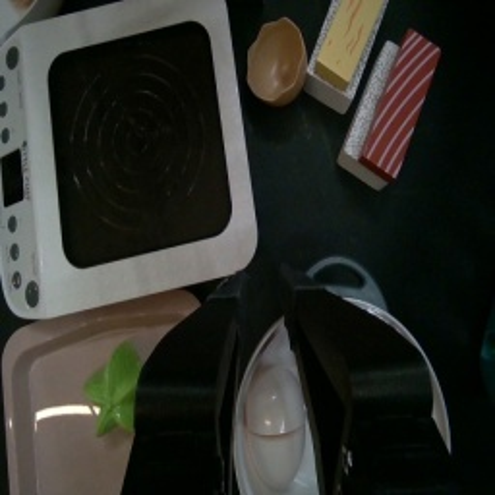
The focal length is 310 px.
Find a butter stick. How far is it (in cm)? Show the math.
Pixel: (341, 53)
Opposite edges: (330, 31), (364, 46)
Size in the image = √((364 − 330)² + (46 − 31)²) = 37 px
Actual size ≈ 2.6 cm
Distance = focal length × actual size / size in the image = 310 × 2.6 / 37 = 21.8 cm
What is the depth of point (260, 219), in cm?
24.2
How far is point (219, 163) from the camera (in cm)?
21.4
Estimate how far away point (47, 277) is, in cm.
20.8
